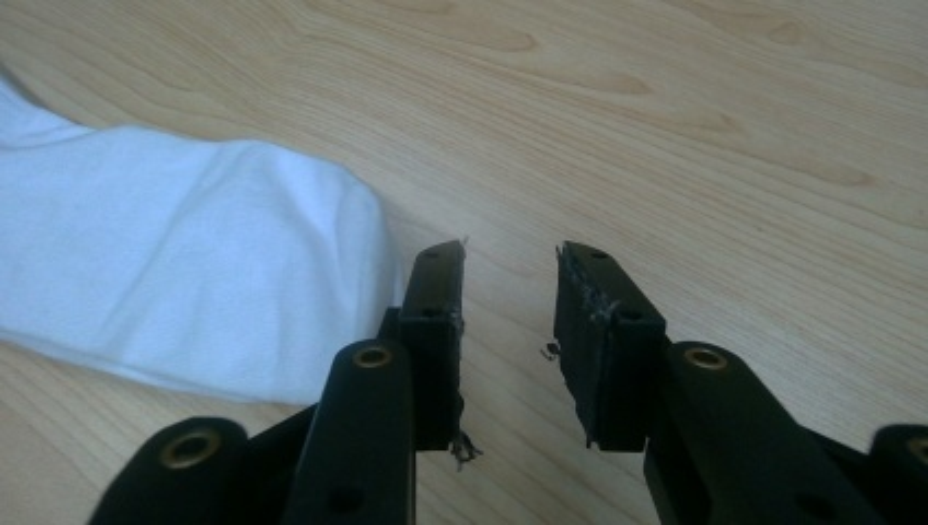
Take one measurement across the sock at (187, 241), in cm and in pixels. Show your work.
Actual size ≈ 8.8 cm
Edge pixels: (152, 384), (212, 142)
Apparent size = √((212 - 152)² + (384 - 142)²) = 249 px
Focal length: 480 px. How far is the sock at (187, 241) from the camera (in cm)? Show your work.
Depth = focal length · actual size / apparent size = 480 · 8.8 / 249 = 17.0 cm
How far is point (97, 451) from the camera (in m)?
0.136
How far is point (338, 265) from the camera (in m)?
0.153
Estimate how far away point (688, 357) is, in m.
0.072
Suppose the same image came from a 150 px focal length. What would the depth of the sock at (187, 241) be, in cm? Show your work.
Depth = focal length · actual size / apparent size = 150 · 8.8 / 249 = 5.3 cm
